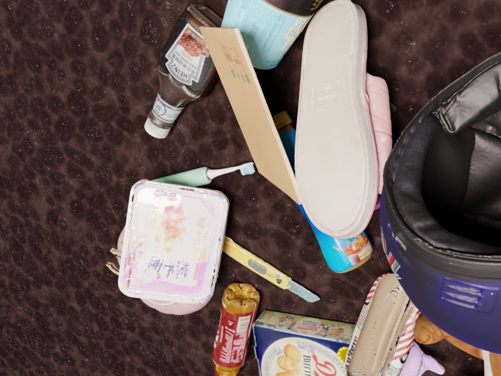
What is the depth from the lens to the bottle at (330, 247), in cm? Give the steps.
Edge pixels: (278, 113), (356, 268)
Actual span across the view ≈ 22.6 cm
Span in pixels = sqrt((356 - 278)^2 + (268 - 113)^2) = 174 px
Focal length ≈ 480 px
Depth = focal length * actual span / span in pixels = 480 * 22.6 / 174 = 62.3 cm
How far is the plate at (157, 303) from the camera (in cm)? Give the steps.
Edge pixels: (118, 237), (201, 308)
Actual span across the view ≈ 18.2 cm
Span in pixels = sqrt((201 - 118)^2 + (308 - 237)^2) = 109 px
Depth = focal length * actual span / span in pixels = 480 * 18.2 / 109 = 80.1 cm
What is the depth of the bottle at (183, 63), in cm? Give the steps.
Edge pixels: (194, 4), (165, 138)
Actual span across the view ≈ 18.7 cm
Span in pixels = sqrt((194 - 165)^2 + (138 - 4)^2) = 137 px
Depth = focal length * actual span / span in pixels = 480 * 18.7 / 137 = 65.5 cm
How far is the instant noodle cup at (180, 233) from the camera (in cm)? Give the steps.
Edge pixels: (181, 185), (164, 300)
Actual span across the view ≈ 17.2 cm
Span in pixels = sqrt((181 - 164)^2 + (300 - 185)^2) = 116 px
Depth = focal length * actual span / span in pixels = 480 * 17.2 / 116 = 71.2 cm
